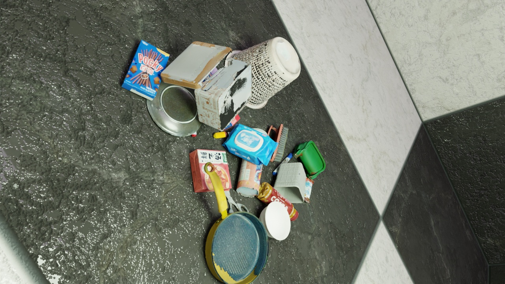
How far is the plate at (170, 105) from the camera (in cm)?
100.3
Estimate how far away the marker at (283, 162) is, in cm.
130.3
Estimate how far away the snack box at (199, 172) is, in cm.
102.3
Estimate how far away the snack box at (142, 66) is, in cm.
96.2
